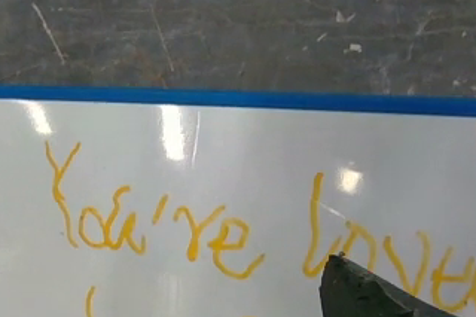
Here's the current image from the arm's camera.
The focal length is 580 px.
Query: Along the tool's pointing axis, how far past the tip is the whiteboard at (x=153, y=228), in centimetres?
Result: 7.4 cm
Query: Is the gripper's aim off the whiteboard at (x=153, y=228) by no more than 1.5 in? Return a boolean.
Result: false
